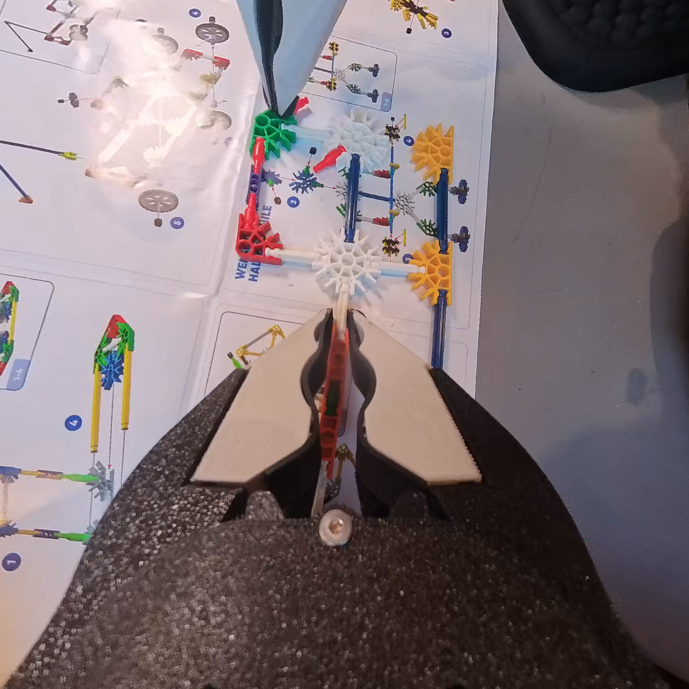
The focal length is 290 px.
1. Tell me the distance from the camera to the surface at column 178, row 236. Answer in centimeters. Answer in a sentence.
The scene depth at the surface at column 178, row 236 is 15.0 cm.
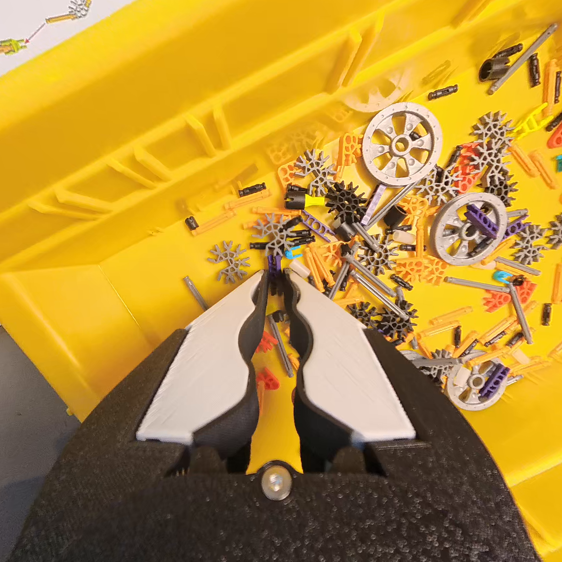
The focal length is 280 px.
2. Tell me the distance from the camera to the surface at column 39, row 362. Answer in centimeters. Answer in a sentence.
The scene depth at the surface at column 39, row 362 is 10.6 cm.
